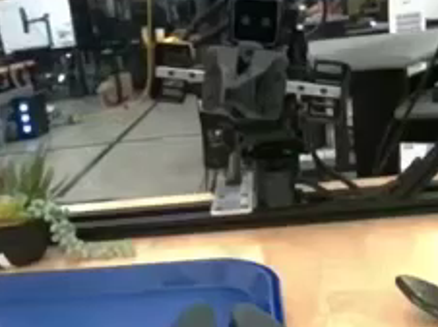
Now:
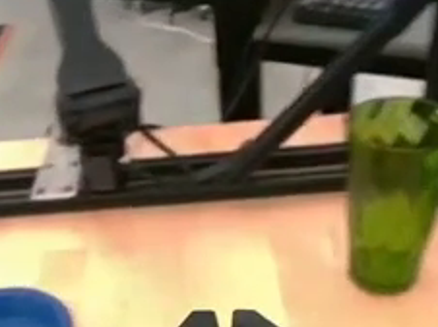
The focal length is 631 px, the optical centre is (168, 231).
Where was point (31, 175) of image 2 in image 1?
[206, 204]
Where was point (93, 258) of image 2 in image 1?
[276, 252]
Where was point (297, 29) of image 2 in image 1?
[437, 106]
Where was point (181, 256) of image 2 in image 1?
[363, 248]
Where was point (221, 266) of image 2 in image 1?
[407, 251]
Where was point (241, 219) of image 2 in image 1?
[416, 226]
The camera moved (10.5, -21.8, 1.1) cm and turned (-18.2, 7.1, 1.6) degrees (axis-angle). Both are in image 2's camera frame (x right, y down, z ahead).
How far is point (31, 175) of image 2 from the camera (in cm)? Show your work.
Same point in image 1: (206, 204)
Lens distortion: small
With the camera's turn undone = (206, 204) rotated by (18.2, -7.1, -1.6) degrees = (123, -7)
Disparity in y = -7 - 175 = -182 px
Pixels from centre = -7 - 231 = -238 px
Depth = (focal length × move down - pixels from centre × move ahead) / disparity = (631 × (-21.8) - (-238) × 1.1) / (-182) = (-13755.8 - (-261.8)) / (-182) = -13494 / (-182) = 74.1 cm
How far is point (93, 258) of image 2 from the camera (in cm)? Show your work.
Same point in image 1: (276, 252)
Lens distortion: small
With the camera's turn undone = (276, 252) rotated by (18.2, -7.1, -1.6) degrees = (197, 45)
Disparity in y = 45 - 258 = -213 px
Pixels from centre = 45 - 231 = -186 px
Depth = (focal length × move down - pixels from centre × move ahead) / disparity = (631 × (-21.8) - (-186) × 1.1) / (-213) = (-13755.8 - (-204.6)) / (-213) = -13551.2 / (-213) = 63.6 cm
